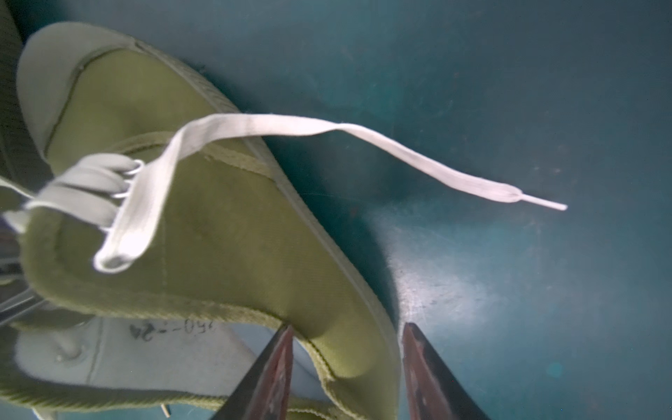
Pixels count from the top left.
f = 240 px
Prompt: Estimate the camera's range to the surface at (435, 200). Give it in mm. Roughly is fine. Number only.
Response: 138

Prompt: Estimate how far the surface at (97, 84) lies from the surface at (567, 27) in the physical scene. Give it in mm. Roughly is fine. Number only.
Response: 237

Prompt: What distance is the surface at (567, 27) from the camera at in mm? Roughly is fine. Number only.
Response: 113

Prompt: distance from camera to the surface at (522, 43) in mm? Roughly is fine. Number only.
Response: 117

